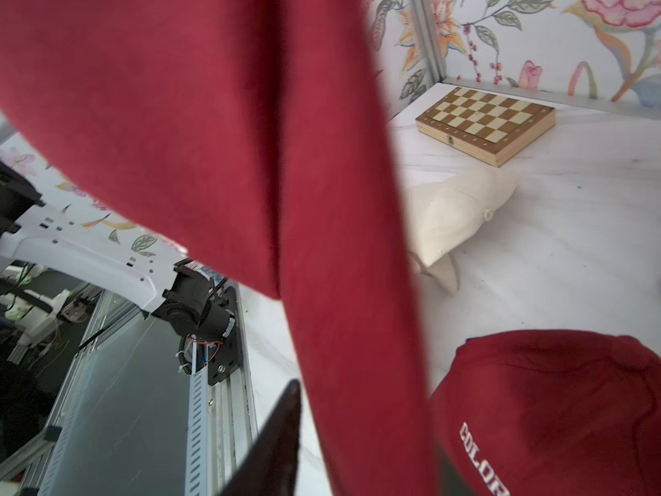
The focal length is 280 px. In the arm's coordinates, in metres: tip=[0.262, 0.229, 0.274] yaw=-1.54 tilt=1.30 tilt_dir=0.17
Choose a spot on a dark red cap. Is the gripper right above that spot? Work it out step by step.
Dark red cap: pixel (563, 412)
Going straight down, the gripper lands at: (468, 491)
Gap right in the image ≈ 0.083 m
Gap up in the image ≈ 0.022 m
Image right, in the arm's axes = (cos(yaw), sin(yaw)) = (cos(-1.54), sin(-1.54)) = (0.031, -1.000)
Image up, in the arm's axes = (-sin(yaw), cos(yaw)) = (1.000, 0.031)
Move = gap right × image right + gap up × image up = 0.083 × (0.031, -1.000) + 0.022 × (1.000, 0.031) = (0.025, -0.082) m
Target = tip + move = (0.262, 0.229) + (0.025, -0.082) = (0.287, 0.147) m
Length of the move = √(0.025² + (-0.082)²) = 0.086 m
Lined up (within 0.02 m)? 0.086 ≥ 0.02, so no
